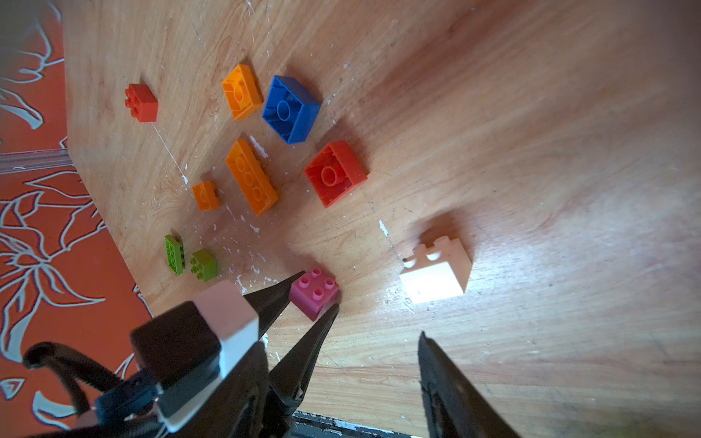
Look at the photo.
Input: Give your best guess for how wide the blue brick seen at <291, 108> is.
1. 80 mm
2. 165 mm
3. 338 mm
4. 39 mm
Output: 4
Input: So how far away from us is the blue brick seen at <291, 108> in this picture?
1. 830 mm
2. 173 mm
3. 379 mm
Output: 2
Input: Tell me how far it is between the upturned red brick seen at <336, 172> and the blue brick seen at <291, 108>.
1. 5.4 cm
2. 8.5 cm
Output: 1
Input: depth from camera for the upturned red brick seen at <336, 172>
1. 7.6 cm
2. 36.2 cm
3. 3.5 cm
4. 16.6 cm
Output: 4
